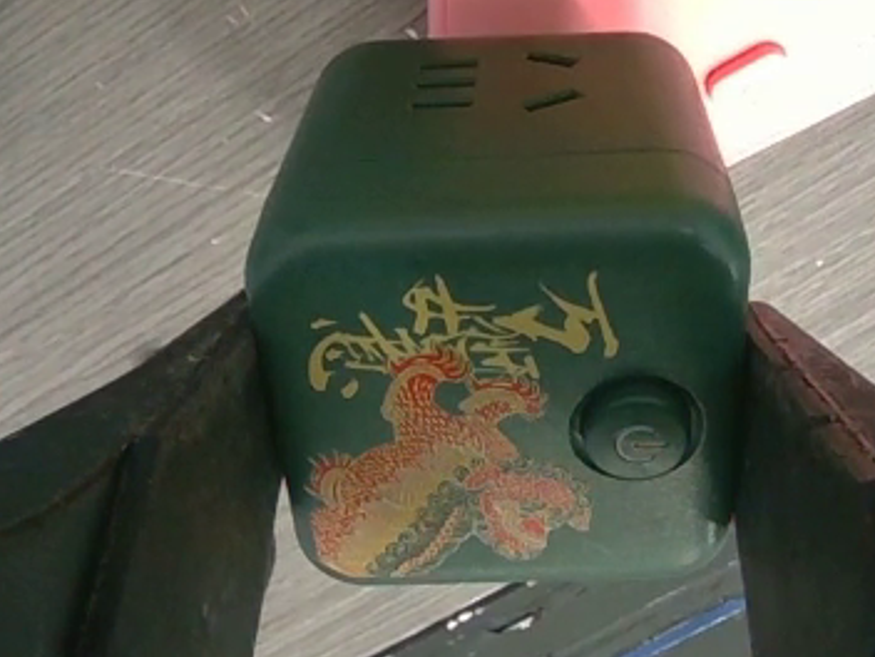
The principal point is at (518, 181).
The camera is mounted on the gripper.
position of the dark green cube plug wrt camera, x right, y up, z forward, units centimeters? -0.2, -0.6, 11.4
